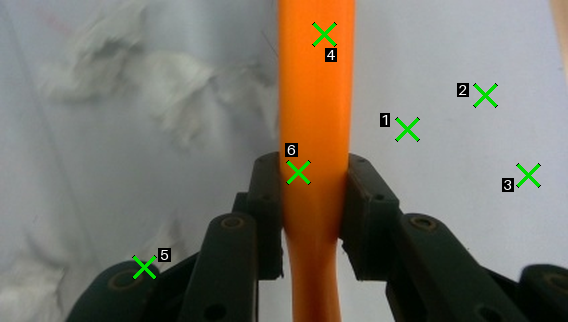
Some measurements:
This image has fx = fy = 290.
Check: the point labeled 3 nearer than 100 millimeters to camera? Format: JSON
{"estimate": false}

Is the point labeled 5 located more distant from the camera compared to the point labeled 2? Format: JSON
{"estimate": false}

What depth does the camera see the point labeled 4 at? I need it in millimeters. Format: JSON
{"estimate_mm": 79}

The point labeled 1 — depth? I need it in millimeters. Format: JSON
{"estimate_mm": 171}

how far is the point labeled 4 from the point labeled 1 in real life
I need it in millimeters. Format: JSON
{"estimate_mm": 112}

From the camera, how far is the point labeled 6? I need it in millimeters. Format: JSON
{"estimate_mm": 89}

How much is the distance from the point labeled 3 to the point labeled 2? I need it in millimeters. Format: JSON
{"estimate_mm": 61}

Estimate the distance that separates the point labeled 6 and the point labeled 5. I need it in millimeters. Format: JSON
{"estimate_mm": 48}

